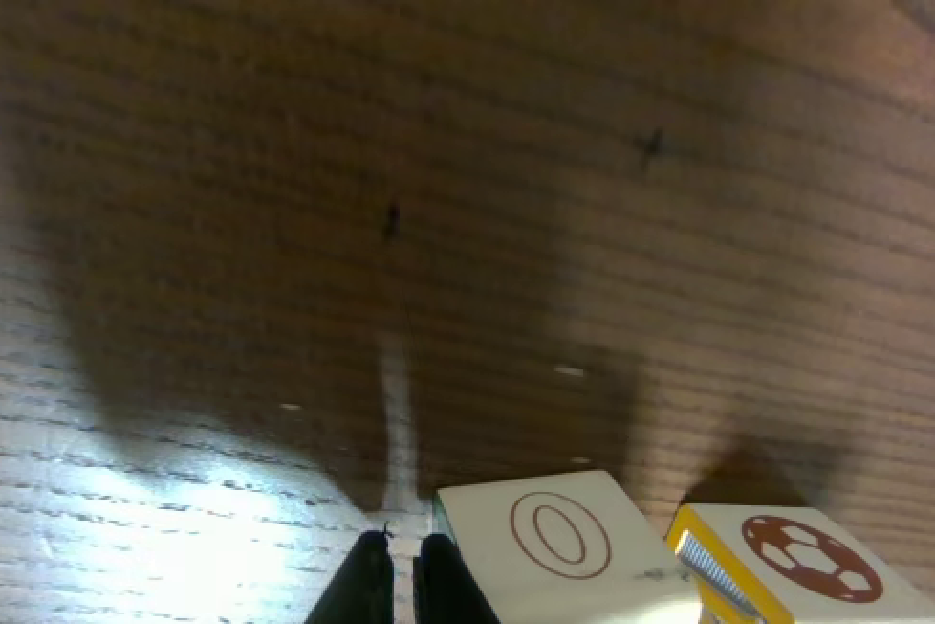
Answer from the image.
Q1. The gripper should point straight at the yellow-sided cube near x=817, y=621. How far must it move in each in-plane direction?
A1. Right by 6.2 cm, down by 0.4 cm.

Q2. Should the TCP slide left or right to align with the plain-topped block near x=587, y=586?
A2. Right.

